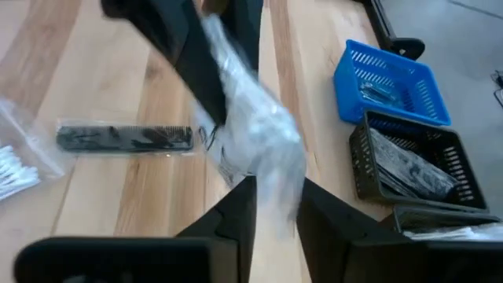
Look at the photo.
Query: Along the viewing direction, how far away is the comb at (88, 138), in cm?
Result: 24.5
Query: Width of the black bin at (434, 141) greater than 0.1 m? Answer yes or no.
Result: yes
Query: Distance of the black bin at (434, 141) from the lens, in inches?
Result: 14.2
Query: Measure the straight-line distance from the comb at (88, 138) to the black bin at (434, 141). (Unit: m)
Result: 0.434
